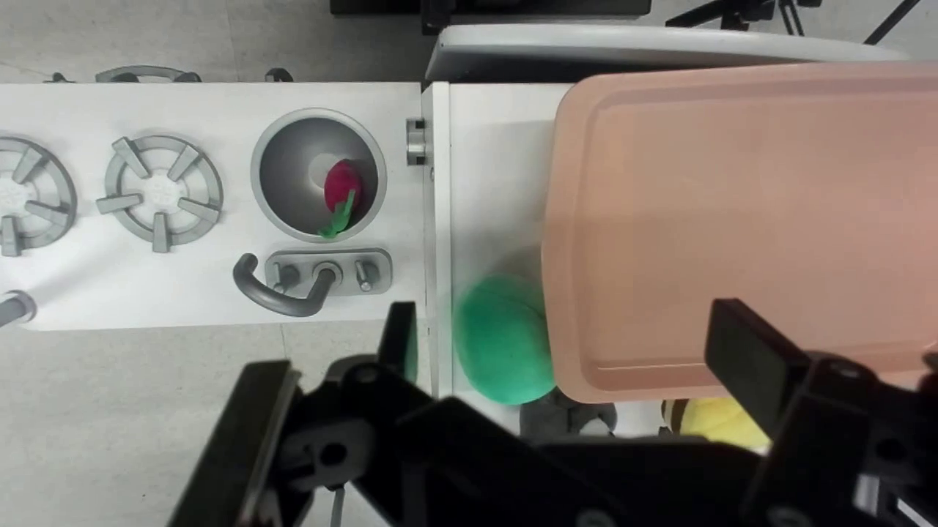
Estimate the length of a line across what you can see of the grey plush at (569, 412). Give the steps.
Physical size ≈ 5.7 cm
Opposite edges: (520, 416), (615, 409)
Apparent size = √((615 − 520)² + (416 − 409)²) = 95 px
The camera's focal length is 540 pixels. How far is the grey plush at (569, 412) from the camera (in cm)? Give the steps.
Depth = focal length × physical size ÷ apparent size = 540 × 5.7 ÷ 95 = 32.4 cm
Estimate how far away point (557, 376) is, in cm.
25.0
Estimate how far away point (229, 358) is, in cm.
122.3
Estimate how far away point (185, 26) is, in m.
1.013
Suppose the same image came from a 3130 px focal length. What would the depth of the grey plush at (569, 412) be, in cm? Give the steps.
Depth = focal length × physical size ÷ apparent size = 3130 × 5.7 ÷ 95 = 187.8 cm
